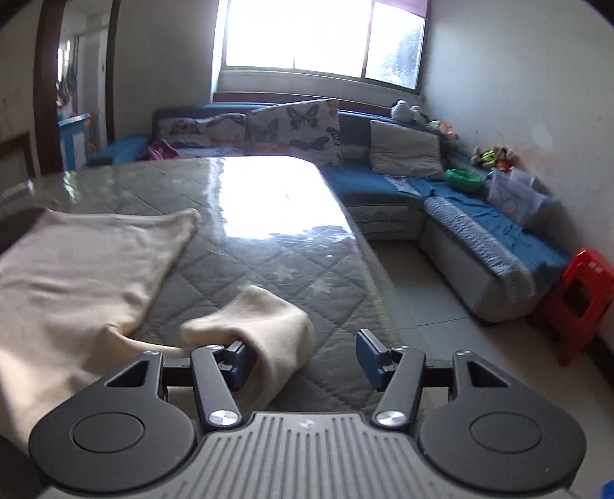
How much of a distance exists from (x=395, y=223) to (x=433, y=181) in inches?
20.10

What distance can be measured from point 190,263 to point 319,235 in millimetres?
154

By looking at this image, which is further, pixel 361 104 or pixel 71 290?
pixel 361 104

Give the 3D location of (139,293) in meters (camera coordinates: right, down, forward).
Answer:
(-0.146, 0.024, 0.220)

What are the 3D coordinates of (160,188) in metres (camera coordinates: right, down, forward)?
(-0.250, -0.134, 0.434)

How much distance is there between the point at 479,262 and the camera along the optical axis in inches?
44.94

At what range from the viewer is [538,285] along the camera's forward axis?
96.8cm

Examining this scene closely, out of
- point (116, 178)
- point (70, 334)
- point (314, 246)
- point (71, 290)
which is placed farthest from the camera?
point (116, 178)

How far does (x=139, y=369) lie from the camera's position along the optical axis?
0.241 feet

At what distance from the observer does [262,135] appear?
1693 millimetres

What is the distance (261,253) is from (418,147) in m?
1.999

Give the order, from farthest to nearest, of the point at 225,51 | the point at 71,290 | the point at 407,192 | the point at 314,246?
the point at 225,51
the point at 407,192
the point at 314,246
the point at 71,290

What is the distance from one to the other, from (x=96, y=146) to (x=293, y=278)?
441.5 centimetres

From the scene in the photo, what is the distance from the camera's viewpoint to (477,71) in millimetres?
1653

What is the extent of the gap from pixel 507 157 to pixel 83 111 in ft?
16.323

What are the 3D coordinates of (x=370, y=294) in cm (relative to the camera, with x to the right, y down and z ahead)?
(6.0, 2.6, 26.2)

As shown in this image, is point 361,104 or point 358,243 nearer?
point 358,243

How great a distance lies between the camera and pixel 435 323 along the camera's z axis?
1.168 m

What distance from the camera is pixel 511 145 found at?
1.536 metres

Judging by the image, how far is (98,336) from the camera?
15.1 centimetres

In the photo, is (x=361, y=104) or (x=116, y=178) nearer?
(x=116, y=178)

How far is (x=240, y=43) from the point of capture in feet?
6.643

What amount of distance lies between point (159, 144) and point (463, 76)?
8.154 ft
